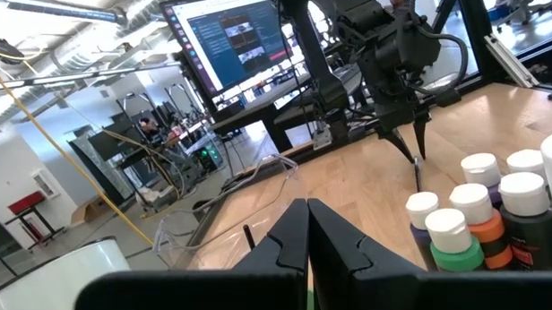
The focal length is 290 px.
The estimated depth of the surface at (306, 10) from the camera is 0.63 m.
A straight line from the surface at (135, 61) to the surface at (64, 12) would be 1.55 m long.
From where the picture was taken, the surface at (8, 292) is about 0.21 m away.
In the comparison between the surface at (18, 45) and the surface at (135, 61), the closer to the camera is the surface at (18, 45).
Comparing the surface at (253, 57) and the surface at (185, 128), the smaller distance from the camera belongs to the surface at (253, 57).
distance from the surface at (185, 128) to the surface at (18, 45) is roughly 2.35 m
